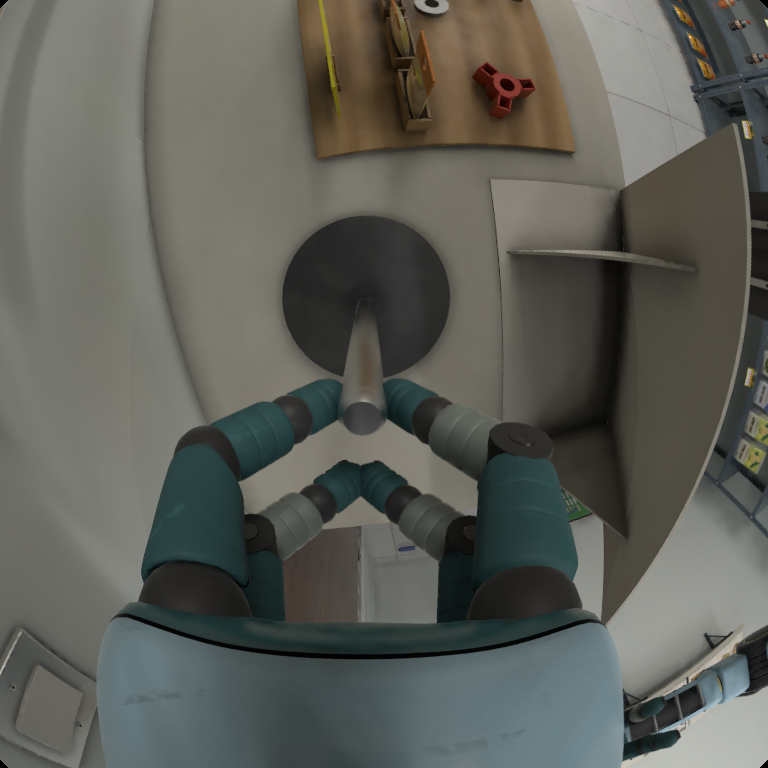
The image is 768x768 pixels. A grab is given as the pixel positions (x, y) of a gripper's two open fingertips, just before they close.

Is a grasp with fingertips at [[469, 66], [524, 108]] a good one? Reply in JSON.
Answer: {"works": true}

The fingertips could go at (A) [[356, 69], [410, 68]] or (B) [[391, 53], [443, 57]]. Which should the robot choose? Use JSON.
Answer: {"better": "B", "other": "finger_hits_object"}

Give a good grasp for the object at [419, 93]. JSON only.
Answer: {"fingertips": [[403, 63], [437, 74]]}

